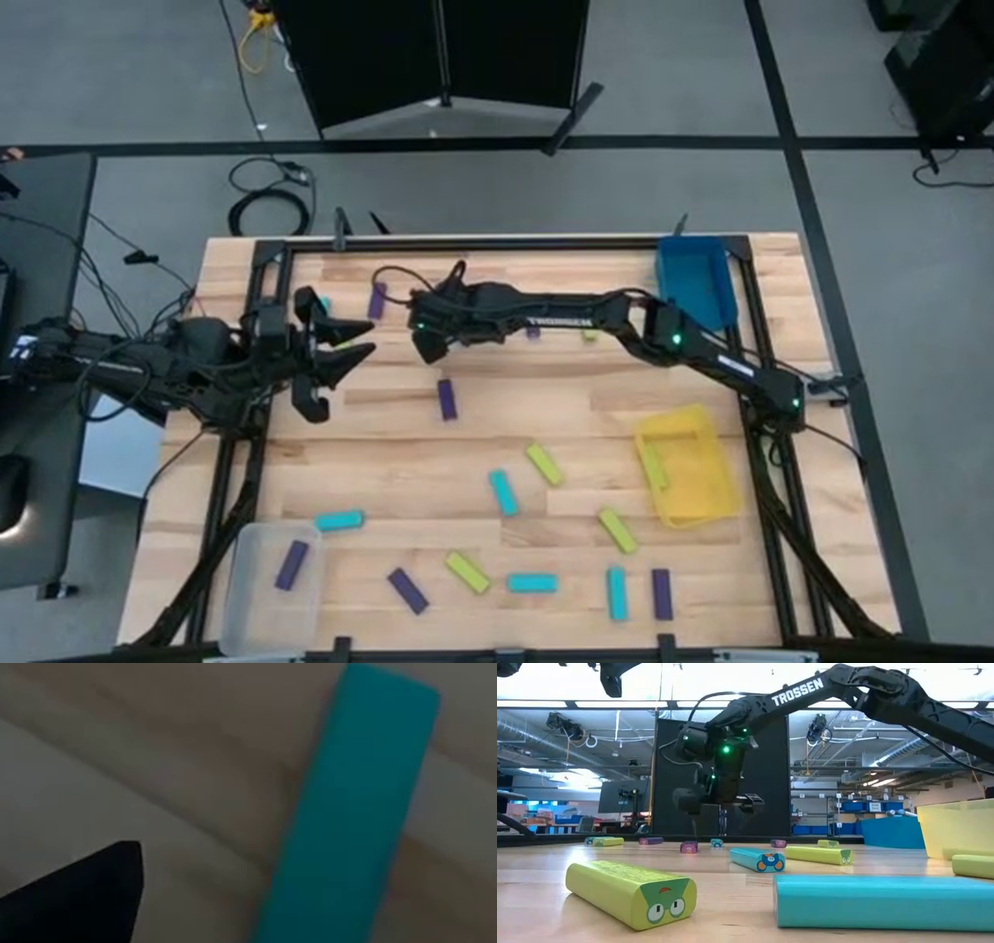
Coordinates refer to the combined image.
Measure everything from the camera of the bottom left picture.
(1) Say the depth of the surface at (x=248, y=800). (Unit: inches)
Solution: 5.1 in
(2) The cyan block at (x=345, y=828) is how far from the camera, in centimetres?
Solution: 11.5 cm
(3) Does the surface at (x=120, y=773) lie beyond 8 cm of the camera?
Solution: yep
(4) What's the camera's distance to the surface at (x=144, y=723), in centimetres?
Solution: 13.1 cm
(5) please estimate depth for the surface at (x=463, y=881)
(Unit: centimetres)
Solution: 12.6 cm
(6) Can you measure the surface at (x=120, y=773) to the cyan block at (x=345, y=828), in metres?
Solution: 0.058 m
